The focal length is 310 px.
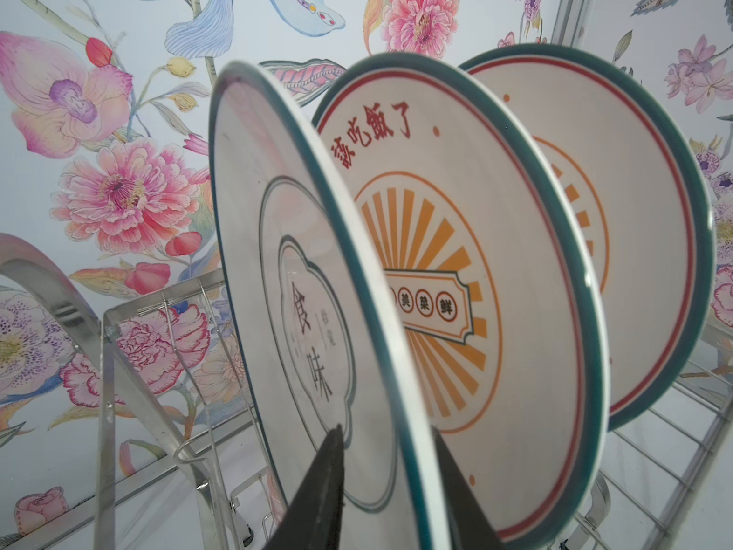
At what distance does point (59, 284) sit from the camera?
16.9 cm

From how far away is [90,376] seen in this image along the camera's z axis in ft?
1.300

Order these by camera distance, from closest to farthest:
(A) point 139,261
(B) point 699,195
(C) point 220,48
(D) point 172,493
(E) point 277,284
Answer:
(B) point 699,195 → (E) point 277,284 → (C) point 220,48 → (A) point 139,261 → (D) point 172,493

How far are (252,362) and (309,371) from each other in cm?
7.7

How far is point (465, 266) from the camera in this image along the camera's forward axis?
0.350ft

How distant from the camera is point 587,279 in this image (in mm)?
73

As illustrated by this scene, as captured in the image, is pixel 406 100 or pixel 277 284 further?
pixel 277 284

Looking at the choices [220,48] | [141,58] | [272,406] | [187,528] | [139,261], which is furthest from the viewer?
[187,528]

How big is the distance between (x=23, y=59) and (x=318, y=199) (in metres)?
0.349

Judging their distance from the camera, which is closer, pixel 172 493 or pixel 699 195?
pixel 699 195

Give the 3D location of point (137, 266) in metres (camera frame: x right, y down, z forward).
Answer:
(-0.258, -0.010, 0.371)

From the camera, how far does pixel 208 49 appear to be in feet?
1.030

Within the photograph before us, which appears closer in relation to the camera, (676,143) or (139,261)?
(676,143)

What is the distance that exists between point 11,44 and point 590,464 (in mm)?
427

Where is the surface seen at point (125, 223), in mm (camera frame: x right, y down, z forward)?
(-254, -51, 346)

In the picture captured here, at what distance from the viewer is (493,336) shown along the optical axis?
0.102 m

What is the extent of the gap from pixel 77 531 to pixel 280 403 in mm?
440

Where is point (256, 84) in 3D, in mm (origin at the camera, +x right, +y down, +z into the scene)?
(-31, -50, 89)

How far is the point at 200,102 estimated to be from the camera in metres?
0.331

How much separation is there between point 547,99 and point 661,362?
0.113 meters

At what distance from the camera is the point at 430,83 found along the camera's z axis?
0.307ft

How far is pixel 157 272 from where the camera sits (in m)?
0.386

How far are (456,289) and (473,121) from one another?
0.174 feet
